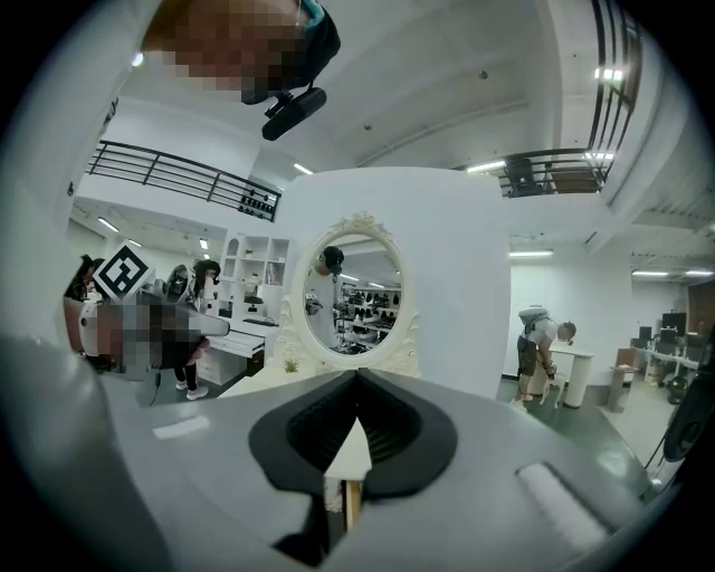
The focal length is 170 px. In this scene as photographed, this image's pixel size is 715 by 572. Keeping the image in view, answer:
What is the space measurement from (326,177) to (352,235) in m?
1.80

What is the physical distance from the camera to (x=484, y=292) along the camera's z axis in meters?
0.75

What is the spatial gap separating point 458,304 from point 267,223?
415.9 cm

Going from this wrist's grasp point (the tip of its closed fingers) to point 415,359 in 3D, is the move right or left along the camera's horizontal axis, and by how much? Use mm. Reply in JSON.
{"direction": "right", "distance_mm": 278}

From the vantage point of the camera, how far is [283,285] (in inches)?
79.60

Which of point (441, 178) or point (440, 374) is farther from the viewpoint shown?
point (441, 178)

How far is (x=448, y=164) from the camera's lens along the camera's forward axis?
4081mm

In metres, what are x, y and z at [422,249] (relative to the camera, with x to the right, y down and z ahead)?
(0.406, -0.228, 0.968)

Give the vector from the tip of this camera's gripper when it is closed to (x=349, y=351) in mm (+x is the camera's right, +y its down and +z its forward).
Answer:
(-22, 245, 657)

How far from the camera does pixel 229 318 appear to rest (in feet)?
6.42

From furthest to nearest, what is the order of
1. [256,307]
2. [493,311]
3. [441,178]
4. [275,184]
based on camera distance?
1. [275,184]
2. [256,307]
3. [441,178]
4. [493,311]

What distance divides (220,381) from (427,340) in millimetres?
2147

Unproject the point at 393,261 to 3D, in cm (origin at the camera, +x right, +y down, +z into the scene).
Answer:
(18.0, -12.0, 77.8)

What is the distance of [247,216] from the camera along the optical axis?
336.9 cm

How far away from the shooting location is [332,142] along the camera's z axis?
4159mm

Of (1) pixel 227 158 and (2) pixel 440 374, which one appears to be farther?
(1) pixel 227 158

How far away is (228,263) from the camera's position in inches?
82.13

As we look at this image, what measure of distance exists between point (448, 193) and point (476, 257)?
46.4 cm

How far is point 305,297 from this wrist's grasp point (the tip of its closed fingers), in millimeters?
681

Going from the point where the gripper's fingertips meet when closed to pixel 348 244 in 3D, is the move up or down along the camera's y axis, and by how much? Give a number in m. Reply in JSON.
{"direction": "up", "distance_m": 0.267}

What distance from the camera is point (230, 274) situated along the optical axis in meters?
2.08

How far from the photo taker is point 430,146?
373.3 cm

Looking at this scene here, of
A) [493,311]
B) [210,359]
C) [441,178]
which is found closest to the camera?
[493,311]

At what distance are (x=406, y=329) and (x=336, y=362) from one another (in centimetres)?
33.6

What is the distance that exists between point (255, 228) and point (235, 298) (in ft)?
6.92

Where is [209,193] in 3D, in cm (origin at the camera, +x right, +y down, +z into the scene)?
(-323.3, -208.1, 277.9)
